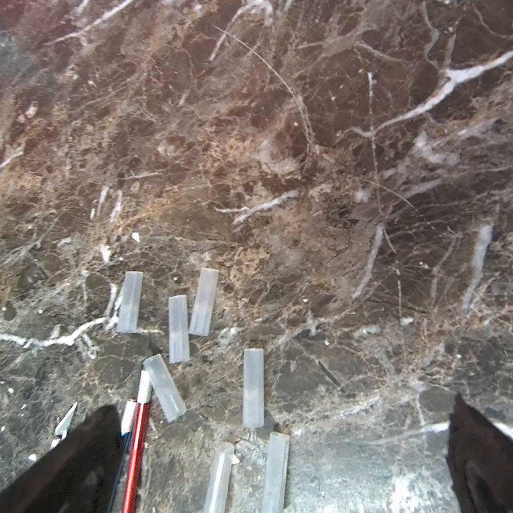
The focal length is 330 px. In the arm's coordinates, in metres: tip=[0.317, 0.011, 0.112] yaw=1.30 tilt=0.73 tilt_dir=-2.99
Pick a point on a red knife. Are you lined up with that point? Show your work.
Red knife: at (137, 450)
Spot straight below the gripper: (345, 361)
Gap right in the picture ≈ -0.142 m
Gap up in the picture ≈ -0.062 m
Picture right, in the arm's axes = (cos(yaw), sin(yaw)) = (cos(1.30), sin(1.30)) = (0.267, 0.964)
Picture up, in the arm's axes = (-sin(yaw), cos(yaw)) = (-0.964, 0.267)
Move = gap right · picture right + gap up · picture up = -0.142 · (0.267, 0.964) + (-0.062) · (-0.964, 0.267) = (0.022, -0.153) m
New position = tip + move = (0.317, 0.011) + (0.022, -0.153) = (0.339, -0.142) m
Distance to move = √(0.022² + (-0.153)²) = 0.155 m
Lined up (within 0.02 m)? 0.155 ≥ 0.02, so no
